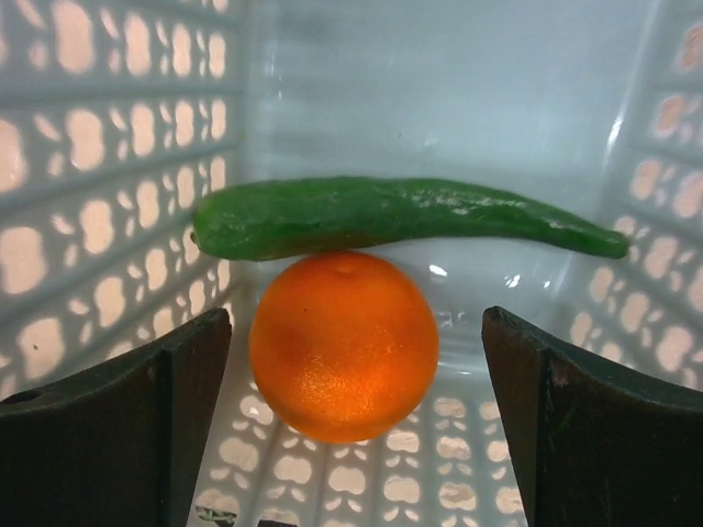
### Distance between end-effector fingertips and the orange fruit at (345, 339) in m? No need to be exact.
0.01 m

